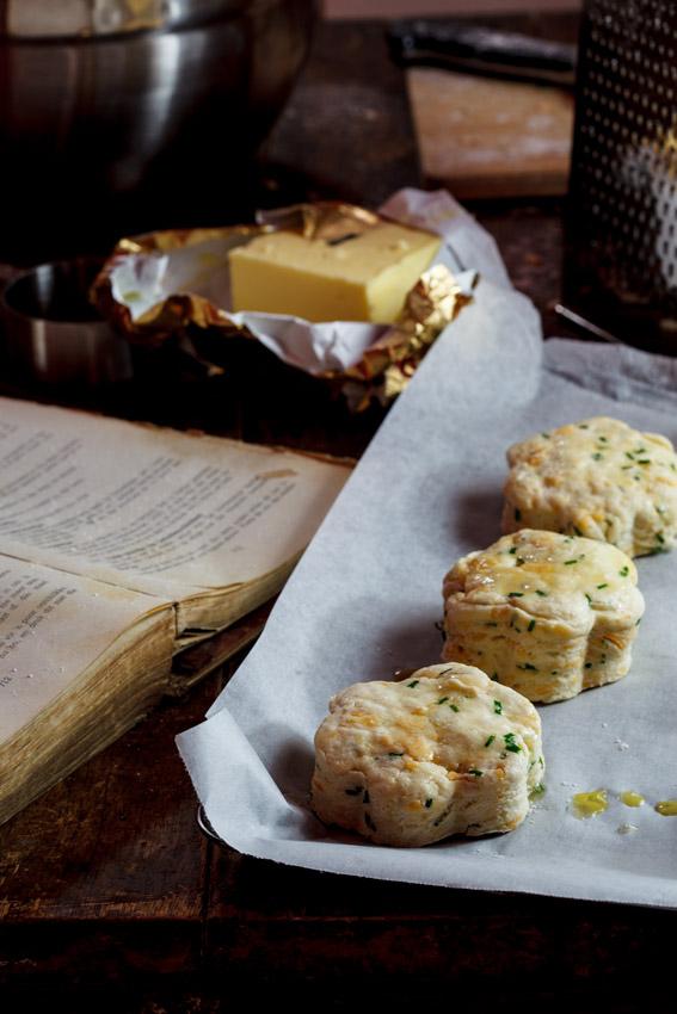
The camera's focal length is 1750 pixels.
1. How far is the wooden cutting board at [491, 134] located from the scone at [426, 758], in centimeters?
49.0
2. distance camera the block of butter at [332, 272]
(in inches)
28.4
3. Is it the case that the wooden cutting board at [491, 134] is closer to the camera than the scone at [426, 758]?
No.
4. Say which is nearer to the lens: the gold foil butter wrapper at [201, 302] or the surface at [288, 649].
surface at [288, 649]
